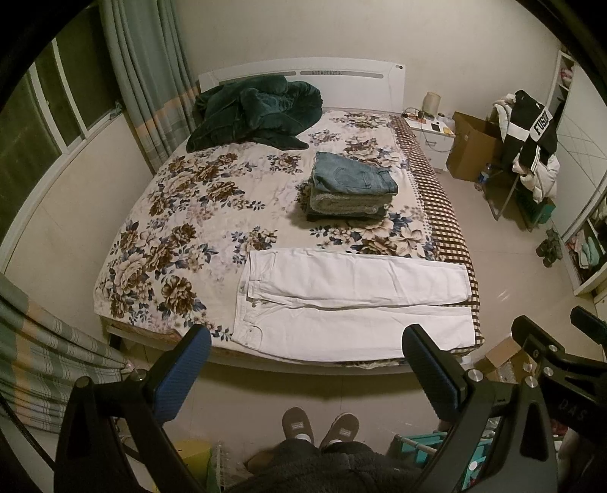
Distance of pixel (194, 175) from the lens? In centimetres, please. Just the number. 112.9
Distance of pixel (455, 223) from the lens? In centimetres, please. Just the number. 82.0
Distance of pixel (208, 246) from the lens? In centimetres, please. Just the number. 85.0
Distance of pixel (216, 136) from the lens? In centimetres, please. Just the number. 125.8
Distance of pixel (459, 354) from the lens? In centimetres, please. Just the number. 60.0
